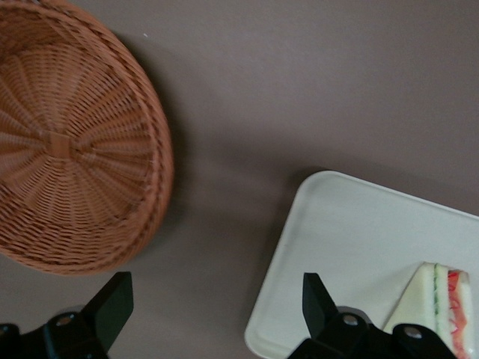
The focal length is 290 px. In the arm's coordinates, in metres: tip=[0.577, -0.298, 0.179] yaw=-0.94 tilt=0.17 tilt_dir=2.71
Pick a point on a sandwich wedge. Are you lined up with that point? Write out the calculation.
Sandwich wedge: at (438, 311)
Where the gripper would land: (252, 191)
Offset right in the picture ≈ 0.194 m
Offset up in the picture ≈ -0.112 m
Picture right, in the arm's axes = (cos(yaw), sin(yaw)) = (cos(-0.94), sin(-0.94)) = (0.590, -0.808)
Picture up, in the arm's axes = (-sin(yaw), cos(yaw)) = (0.808, 0.590)
Move = offset right · picture right + offset up · picture up = 0.194 · (0.590, -0.808) + (-0.112) · (0.808, 0.590) = (0.024, -0.223) m
Target = tip + move = (0.577, -0.298) + (0.024, -0.223) = (0.601, -0.521) m
Distance to move = √(0.024² + (-0.223)²) = 0.224 m
Lined up (within 0.02 m)? 0.224 ≥ 0.02, so no
